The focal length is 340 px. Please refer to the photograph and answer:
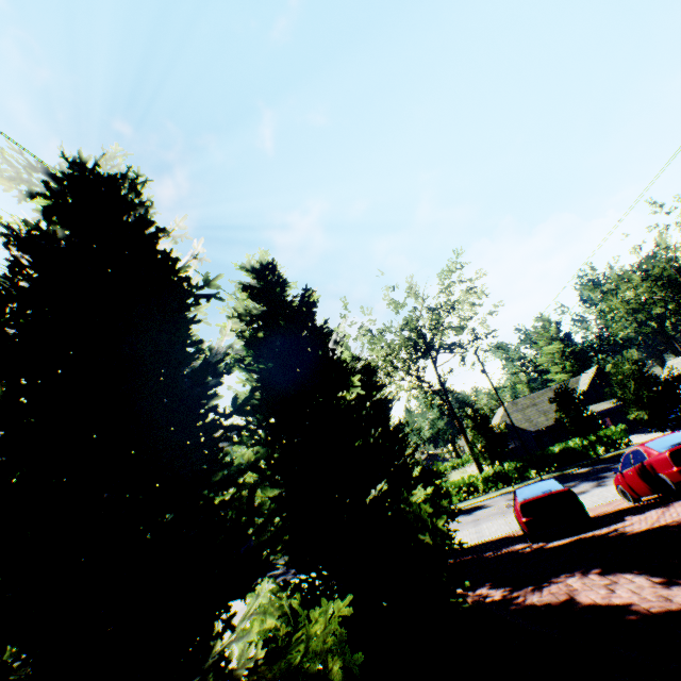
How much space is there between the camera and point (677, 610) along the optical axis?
15.2 ft

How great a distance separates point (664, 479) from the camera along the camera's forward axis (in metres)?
9.74

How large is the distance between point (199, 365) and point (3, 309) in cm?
194

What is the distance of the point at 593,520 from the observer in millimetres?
10867

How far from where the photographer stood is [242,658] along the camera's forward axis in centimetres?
404

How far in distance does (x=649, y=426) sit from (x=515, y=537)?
39.6 feet

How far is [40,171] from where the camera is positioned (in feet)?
13.6

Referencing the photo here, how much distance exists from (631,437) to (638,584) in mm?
37277

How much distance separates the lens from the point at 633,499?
1189cm

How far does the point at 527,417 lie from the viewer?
1679 inches

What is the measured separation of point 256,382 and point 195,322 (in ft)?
14.7

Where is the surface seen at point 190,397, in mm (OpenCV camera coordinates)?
(-1520, 579, 3461)

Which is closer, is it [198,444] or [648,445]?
[198,444]

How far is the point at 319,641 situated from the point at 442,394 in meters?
38.2

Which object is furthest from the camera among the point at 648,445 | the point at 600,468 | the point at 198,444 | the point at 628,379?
the point at 600,468

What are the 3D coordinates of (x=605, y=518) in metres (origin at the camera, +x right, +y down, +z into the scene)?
(8.06, 5.41, 10.34)

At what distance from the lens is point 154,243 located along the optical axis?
4.20 meters

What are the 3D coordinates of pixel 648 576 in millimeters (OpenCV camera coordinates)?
(5124, 3921, 5664)

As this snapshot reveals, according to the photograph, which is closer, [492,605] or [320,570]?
[492,605]

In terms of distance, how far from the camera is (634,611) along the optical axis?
491 cm

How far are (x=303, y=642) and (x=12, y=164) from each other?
21.0 feet

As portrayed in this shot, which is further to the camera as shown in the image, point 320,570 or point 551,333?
point 551,333

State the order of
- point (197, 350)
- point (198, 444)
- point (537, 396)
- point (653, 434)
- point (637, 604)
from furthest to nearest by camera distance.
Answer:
point (537, 396)
point (653, 434)
point (637, 604)
point (197, 350)
point (198, 444)
